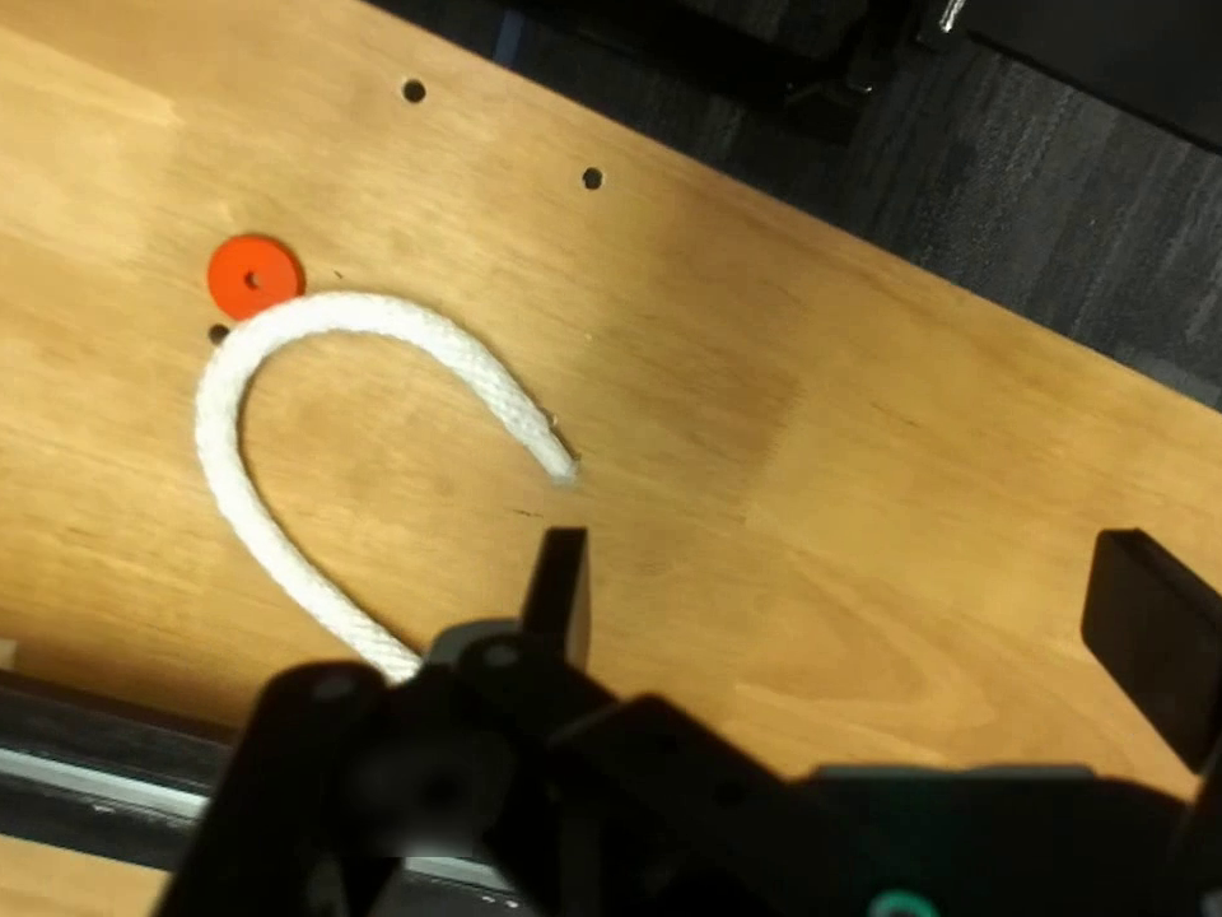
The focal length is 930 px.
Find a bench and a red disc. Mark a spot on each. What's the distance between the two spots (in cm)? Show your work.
Bench: at (933, 508), depth ≈ 45.3 cm
Red disc: at (256, 278), depth ≈ 39.7 cm
Offset in the image plane ≈ 32.0 cm
Depth offset = 45.3 - 39.7 = 5.6 cm
Straight-line distance = √(offset in the image plane² + depth offset²) = √(32.0² + 5.6²) = 32.5 cm
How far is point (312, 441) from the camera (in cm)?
41.8
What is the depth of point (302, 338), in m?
0.405
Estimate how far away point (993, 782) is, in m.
0.095
